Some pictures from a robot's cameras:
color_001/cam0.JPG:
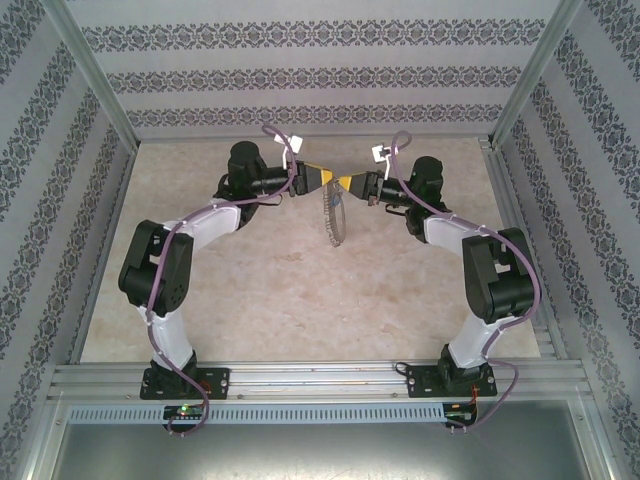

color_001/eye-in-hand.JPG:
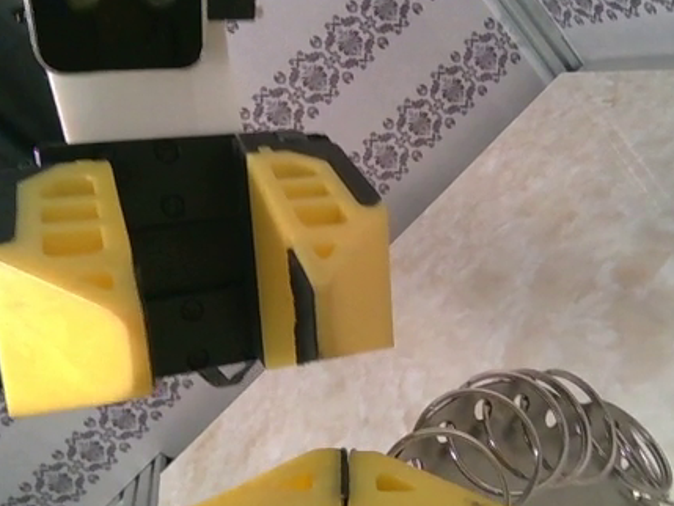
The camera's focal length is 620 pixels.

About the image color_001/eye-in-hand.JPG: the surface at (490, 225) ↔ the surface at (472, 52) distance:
275 mm
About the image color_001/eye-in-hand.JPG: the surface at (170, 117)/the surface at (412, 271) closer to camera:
the surface at (170, 117)
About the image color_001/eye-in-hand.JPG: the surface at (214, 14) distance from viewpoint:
166 mm
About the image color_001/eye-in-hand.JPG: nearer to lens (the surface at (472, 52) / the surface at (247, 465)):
the surface at (247, 465)
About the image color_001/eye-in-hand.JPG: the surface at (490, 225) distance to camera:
616 mm
